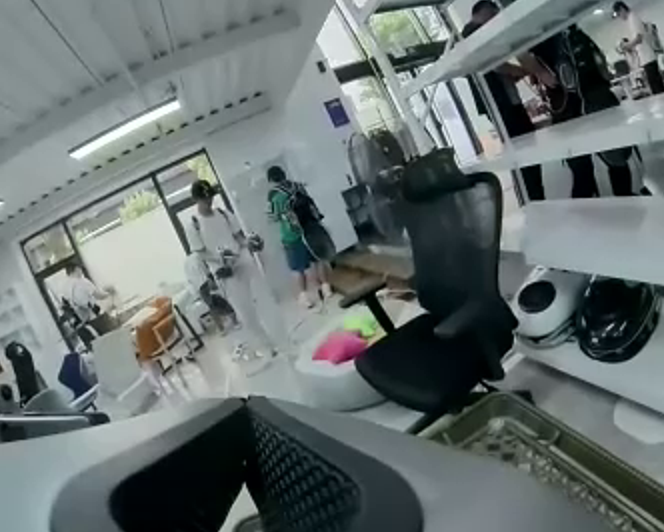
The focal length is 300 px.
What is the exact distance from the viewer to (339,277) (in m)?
3.742

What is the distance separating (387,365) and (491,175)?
80.8cm

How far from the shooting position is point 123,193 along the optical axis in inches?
144.70

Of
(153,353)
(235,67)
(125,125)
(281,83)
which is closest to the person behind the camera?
(125,125)

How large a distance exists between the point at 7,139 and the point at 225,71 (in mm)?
2367

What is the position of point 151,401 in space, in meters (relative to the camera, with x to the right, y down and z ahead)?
(-1.128, 0.913, 1.621)

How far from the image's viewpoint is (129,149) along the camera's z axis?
10.949 feet

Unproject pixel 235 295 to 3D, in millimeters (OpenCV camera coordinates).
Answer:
(-681, 213, 2046)

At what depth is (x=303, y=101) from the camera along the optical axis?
13.951ft

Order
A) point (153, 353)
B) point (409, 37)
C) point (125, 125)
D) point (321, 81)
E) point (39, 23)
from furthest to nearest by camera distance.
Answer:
1. point (409, 37)
2. point (321, 81)
3. point (153, 353)
4. point (125, 125)
5. point (39, 23)

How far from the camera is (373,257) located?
12.103 ft

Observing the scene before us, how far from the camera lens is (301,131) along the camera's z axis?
4.248 meters

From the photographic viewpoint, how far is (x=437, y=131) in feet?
17.956

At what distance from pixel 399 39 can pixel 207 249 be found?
18.993 feet

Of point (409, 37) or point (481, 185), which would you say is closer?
point (481, 185)

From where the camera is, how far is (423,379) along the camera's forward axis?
42.07 inches

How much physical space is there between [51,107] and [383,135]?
167.34 inches

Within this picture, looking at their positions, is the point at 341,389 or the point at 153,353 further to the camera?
the point at 153,353

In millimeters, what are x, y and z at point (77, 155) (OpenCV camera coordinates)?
(-2245, -1020, 1952)

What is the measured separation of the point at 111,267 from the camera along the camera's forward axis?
147.99 inches

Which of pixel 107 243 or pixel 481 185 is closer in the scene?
pixel 481 185

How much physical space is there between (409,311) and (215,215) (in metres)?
1.511

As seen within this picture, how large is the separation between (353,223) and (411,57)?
3.713 meters
